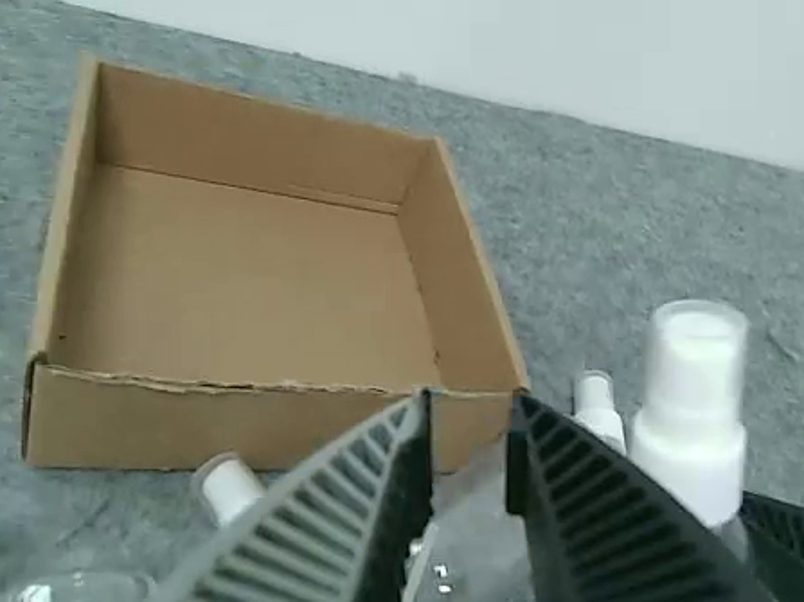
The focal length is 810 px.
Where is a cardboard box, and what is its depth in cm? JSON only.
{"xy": [265, 268], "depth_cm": 35.4}
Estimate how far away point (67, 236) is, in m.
0.261
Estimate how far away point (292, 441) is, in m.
0.288
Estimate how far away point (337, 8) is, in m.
0.489
